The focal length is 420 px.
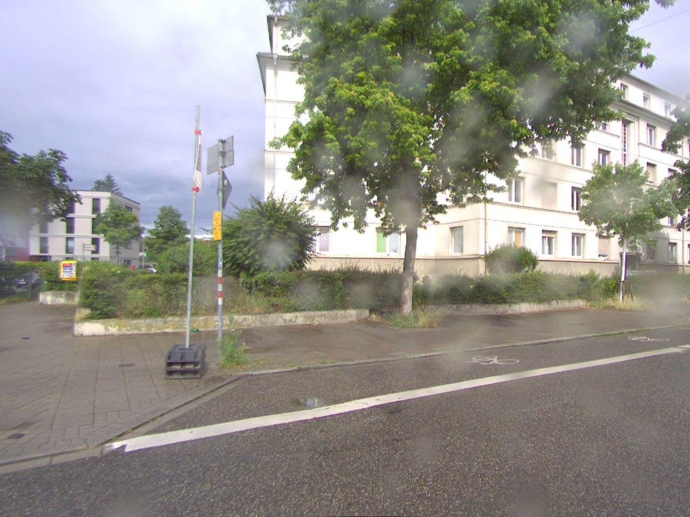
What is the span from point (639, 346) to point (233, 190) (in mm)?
7793

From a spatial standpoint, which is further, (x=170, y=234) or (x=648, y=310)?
(x=170, y=234)

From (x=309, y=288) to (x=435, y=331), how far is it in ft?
11.2

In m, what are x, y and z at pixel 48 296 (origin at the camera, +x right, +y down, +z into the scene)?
(-10.45, 1.28, 15.68)

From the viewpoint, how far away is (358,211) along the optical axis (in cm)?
1061

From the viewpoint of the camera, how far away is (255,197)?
14497 mm

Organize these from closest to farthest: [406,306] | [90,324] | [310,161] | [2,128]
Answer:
[90,324], [310,161], [406,306], [2,128]

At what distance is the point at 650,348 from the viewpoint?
7.47 metres

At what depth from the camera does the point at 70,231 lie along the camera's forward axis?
66234 mm

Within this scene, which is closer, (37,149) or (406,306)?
(406,306)

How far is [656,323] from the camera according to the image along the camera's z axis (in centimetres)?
1122

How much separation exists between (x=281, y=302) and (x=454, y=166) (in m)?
5.55

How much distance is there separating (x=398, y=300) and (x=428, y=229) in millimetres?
16266

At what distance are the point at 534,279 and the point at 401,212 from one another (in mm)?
6360

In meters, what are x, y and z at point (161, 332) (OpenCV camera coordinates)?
(-3.81, 1.48, 9.10)

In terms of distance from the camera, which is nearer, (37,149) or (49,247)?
(37,149)

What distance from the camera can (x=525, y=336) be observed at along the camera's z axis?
9152mm

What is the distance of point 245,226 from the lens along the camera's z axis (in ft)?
44.7

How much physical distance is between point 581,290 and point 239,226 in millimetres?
13517

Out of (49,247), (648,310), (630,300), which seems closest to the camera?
(648,310)

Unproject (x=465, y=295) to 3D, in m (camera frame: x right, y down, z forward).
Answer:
(3.91, 1.14, 13.57)

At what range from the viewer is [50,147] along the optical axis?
1889 centimetres

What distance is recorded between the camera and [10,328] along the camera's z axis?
9362 millimetres
